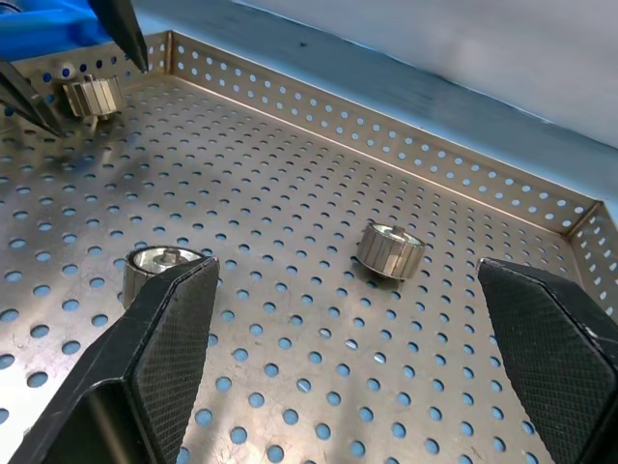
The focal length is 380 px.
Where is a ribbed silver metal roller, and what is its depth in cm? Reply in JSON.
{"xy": [389, 250], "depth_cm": 20.9}
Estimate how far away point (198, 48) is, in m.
0.344
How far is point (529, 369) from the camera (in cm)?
7.8
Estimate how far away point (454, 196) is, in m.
0.332
